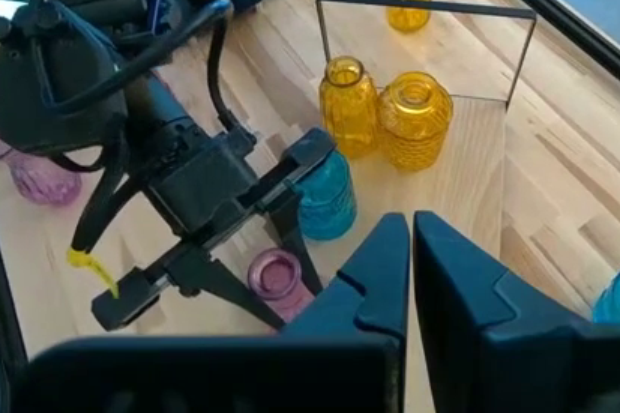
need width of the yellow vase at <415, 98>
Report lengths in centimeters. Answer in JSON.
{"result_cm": 6.5}
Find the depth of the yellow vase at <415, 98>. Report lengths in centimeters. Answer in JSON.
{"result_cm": 43.7}
